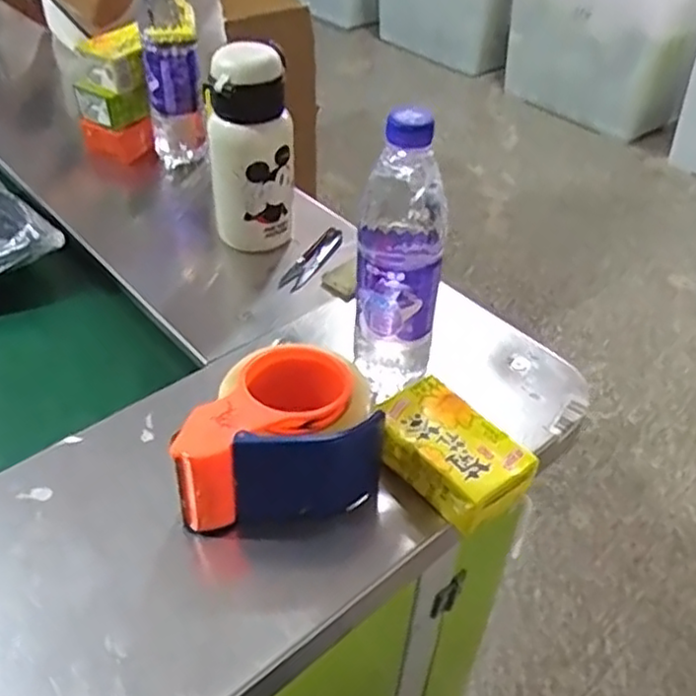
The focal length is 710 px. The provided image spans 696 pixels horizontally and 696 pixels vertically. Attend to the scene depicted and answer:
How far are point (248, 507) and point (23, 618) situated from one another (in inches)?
5.94

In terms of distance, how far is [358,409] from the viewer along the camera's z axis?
0.495 meters

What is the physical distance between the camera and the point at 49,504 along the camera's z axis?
0.495 meters

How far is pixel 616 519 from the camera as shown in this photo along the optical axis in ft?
4.410

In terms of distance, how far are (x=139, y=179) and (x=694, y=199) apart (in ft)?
6.288

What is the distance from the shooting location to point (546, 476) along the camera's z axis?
1.422m

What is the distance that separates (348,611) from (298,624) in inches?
1.31

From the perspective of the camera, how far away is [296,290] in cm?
69.9

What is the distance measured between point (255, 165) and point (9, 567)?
405 mm

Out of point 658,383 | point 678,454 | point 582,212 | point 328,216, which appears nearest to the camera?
point 328,216

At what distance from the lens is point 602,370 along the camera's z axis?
5.466 feet

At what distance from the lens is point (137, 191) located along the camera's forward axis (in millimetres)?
923

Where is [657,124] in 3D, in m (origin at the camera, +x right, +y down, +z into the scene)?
(1.138, -0.822, 2.611)

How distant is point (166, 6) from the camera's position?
0.814 metres

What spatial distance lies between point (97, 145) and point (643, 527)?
113.8cm

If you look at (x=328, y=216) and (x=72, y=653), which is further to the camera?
(x=328, y=216)

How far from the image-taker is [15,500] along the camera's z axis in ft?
1.606

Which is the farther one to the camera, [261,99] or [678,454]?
[678,454]

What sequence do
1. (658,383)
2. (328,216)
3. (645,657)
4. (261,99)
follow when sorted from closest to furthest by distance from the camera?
(261,99)
(328,216)
(645,657)
(658,383)

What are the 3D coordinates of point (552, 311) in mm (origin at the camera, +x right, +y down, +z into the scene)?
(531, -96, 1840)

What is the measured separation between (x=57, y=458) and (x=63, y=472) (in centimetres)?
1.7

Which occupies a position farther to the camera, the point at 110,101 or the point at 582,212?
the point at 582,212

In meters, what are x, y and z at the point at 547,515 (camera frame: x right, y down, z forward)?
(0.379, 0.317, 1.347)
